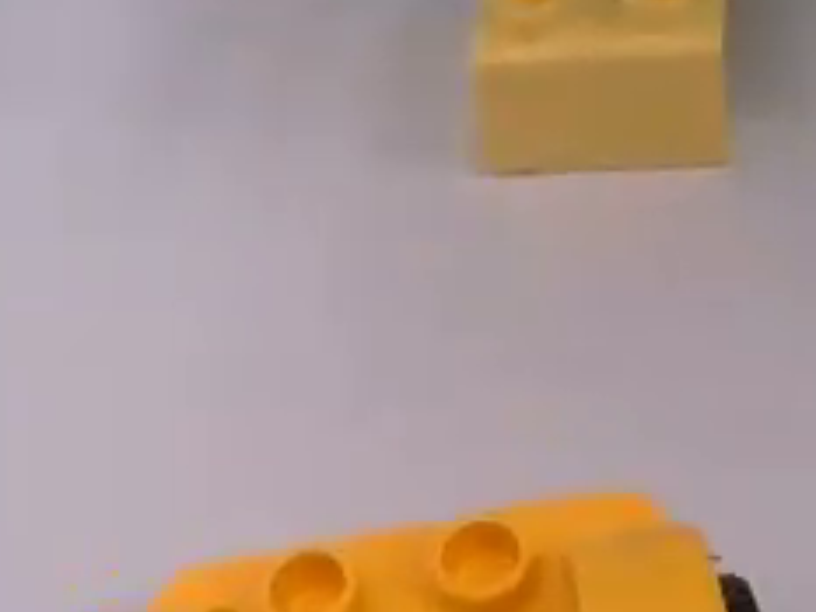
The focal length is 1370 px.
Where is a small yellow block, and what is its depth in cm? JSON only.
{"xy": [600, 47], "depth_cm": 17.0}
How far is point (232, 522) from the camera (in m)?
0.16
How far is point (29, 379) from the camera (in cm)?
18.0
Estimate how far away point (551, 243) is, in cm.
17.9
